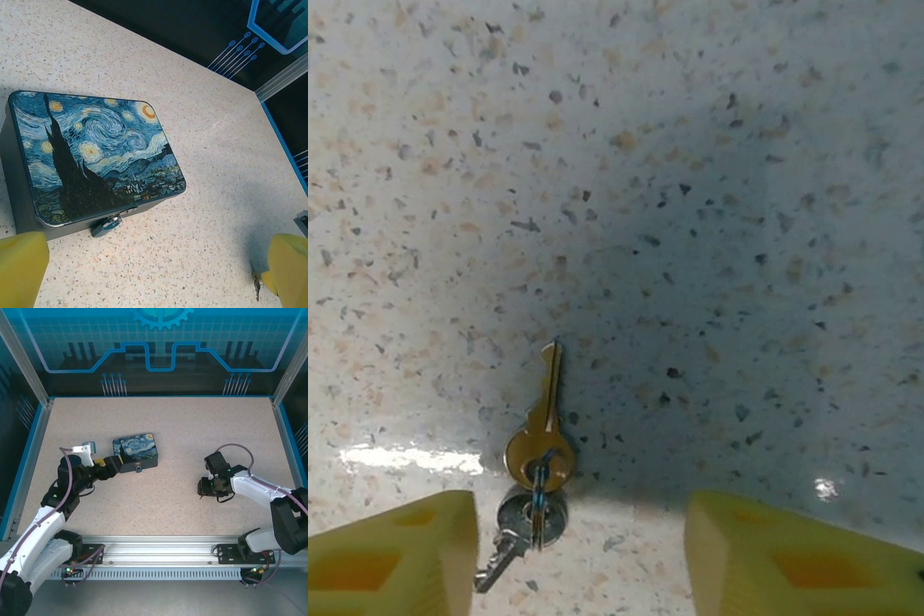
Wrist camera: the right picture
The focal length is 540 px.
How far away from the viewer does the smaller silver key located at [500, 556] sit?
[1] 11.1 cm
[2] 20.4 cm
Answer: 1
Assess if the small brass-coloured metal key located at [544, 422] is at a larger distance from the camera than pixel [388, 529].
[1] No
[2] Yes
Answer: 2
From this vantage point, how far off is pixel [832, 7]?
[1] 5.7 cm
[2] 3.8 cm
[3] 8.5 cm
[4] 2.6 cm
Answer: 3
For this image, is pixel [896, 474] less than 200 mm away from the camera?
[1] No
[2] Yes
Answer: 2
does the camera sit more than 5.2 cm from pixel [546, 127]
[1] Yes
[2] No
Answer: 1
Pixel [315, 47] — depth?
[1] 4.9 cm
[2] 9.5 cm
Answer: 2
